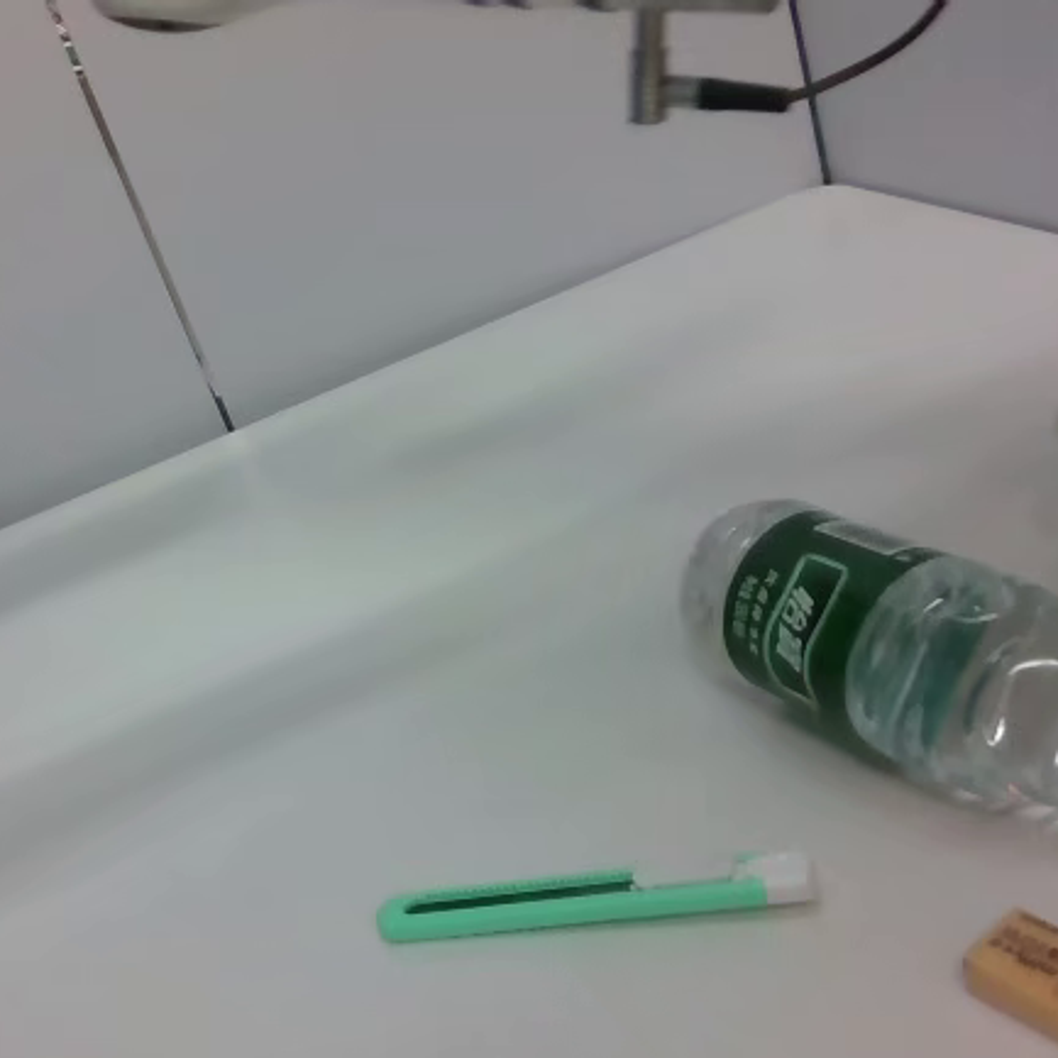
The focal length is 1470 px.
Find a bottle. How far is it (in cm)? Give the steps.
Position in the image: (915, 673)
Edges: (894, 771), (971, 560)
Size in pixels = sqrt((971 - 894)^2 + (771 - 560)^2) = 225 px
True size: about 6.3 cm
Depth = focal length * true size / size in pixels = 1470 * 6.3 / 225 = 41.2 cm
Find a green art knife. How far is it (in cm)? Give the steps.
Position in the image: (597, 902)
Edges: (377, 924), (812, 877)
Size in pixels = sqrt((812 - 377)^2 + (924 - 877)^2) = 438 px
True size: about 12.7 cm
Depth = focal length * true size / size in pixels = 1470 * 12.7 / 438 = 42.6 cm
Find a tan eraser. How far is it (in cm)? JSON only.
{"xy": [1054, 976], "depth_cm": 33.8}
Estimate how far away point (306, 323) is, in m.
0.889
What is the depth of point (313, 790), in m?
0.522
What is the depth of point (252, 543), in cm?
73.1
